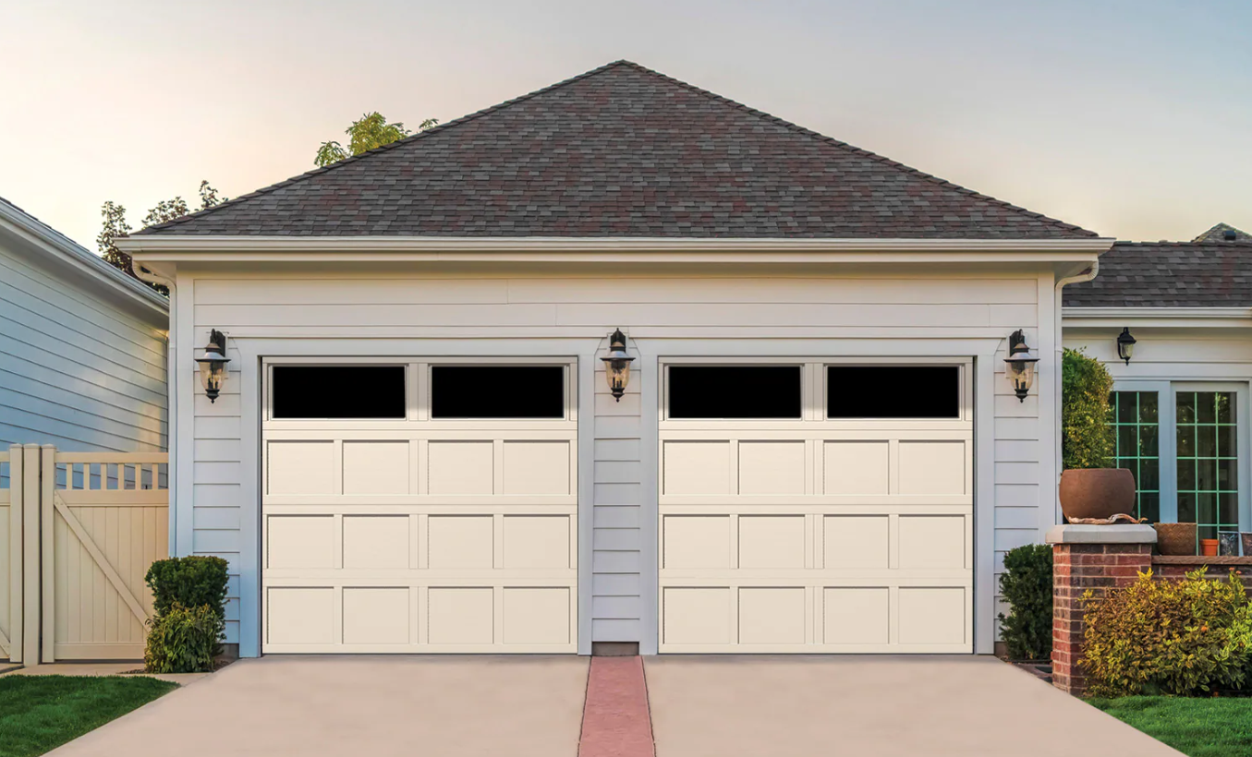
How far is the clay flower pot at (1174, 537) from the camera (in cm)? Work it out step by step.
Edge pixels: (1152, 527), (1196, 527)
Physical size: about 32.0 cm
Apparent size = 1196 - 1152 = 44 px
Focal length: about 1110 px
Distance from the camera = focal length * physical size / apparent size = 1110 * 32.0 / 44 = 807.3 cm
